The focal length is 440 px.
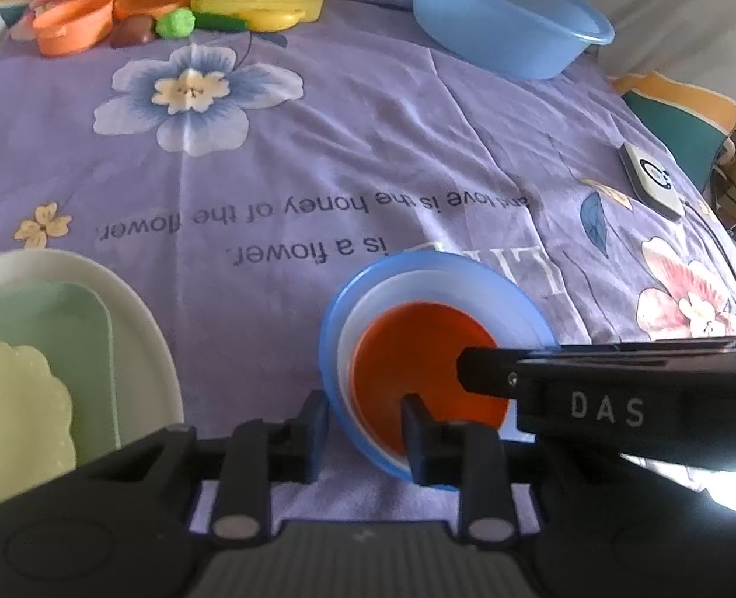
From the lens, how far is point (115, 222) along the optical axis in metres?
0.22

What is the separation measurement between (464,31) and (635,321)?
33.8 centimetres

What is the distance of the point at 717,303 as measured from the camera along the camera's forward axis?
1.001ft

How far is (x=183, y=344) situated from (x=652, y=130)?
73.3cm

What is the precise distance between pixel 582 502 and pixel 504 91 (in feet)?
1.42

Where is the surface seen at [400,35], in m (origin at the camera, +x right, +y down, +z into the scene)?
(0.037, -0.300, 0.429)

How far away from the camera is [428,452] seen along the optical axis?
0.319 feet

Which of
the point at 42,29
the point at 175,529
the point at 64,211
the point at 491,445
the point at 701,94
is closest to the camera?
the point at 175,529

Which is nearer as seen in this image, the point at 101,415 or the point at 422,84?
the point at 101,415

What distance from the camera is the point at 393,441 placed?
150mm

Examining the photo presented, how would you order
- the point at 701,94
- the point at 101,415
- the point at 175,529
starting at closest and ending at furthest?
the point at 175,529 → the point at 101,415 → the point at 701,94

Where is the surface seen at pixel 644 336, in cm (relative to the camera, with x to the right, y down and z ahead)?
(19.3, 2.6, 25.7)

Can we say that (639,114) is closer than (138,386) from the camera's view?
No

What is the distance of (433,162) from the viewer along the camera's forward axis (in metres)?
0.30

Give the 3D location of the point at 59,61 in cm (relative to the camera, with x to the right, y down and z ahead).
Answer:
(-30.4, -23.6, 29.9)

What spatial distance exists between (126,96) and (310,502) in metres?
0.32

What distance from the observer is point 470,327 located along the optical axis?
0.17 m

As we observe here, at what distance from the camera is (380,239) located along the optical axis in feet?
0.82

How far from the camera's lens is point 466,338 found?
0.565 feet

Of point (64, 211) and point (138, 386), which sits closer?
point (138, 386)

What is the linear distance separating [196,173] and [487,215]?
0.624 feet

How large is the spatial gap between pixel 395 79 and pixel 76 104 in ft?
0.93

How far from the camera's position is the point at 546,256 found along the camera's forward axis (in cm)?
27.6
